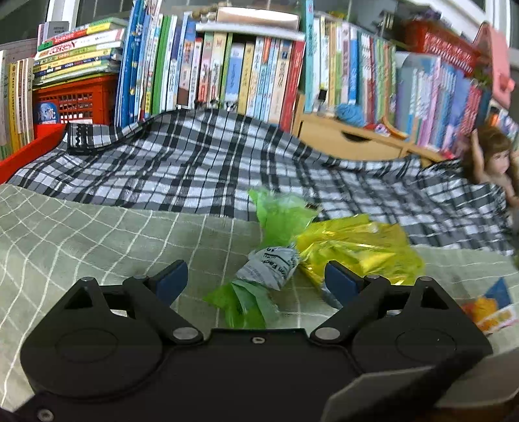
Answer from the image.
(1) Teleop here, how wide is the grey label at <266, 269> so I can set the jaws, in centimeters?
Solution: Measured across, the grey label at <266, 269> comes to 3 cm.
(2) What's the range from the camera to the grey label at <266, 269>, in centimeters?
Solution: The grey label at <266, 269> lies at roughly 16 cm from the camera.
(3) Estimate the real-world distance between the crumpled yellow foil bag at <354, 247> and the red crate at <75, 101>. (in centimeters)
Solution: The 3D distance between the crumpled yellow foil bag at <354, 247> and the red crate at <75, 101> comes to 54 cm.
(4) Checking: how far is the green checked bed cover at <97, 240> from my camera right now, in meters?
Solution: Measured from the camera, the green checked bed cover at <97, 240> is 0.19 m away.
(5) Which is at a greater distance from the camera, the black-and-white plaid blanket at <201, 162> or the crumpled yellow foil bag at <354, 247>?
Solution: Of the black-and-white plaid blanket at <201, 162> and the crumpled yellow foil bag at <354, 247>, the one with the larger depth is the black-and-white plaid blanket.
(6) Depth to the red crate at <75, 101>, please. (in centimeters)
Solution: The red crate at <75, 101> sits 36 cm from the camera.
